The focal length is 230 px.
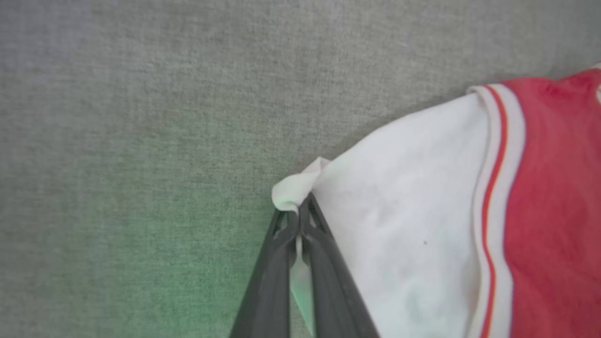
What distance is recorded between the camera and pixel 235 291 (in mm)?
97

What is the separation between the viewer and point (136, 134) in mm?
84

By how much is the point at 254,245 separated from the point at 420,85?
0.103 metres

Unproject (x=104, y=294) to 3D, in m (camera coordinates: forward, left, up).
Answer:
(0.088, 0.078, -0.053)

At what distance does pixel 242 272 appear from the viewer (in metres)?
0.096

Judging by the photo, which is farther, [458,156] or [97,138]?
[458,156]

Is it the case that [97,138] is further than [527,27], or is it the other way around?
[527,27]

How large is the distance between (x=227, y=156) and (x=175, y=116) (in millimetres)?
24

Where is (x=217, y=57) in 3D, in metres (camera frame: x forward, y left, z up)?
(0.087, 0.031, 0.040)

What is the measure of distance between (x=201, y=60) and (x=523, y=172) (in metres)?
0.158

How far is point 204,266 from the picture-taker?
94 mm

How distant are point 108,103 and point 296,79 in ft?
0.230

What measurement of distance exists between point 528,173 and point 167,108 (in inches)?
6.61

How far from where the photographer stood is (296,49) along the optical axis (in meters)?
0.093

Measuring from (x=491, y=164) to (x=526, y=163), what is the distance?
0.83 inches

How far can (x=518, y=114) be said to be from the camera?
0.108 metres

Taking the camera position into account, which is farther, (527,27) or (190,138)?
(527,27)

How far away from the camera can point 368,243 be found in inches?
3.90

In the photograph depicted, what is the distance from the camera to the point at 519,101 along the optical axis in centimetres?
10.9

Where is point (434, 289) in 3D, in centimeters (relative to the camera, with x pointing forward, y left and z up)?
(10.8, -6.5, -6.1)

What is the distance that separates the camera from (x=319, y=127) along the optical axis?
0.097 meters
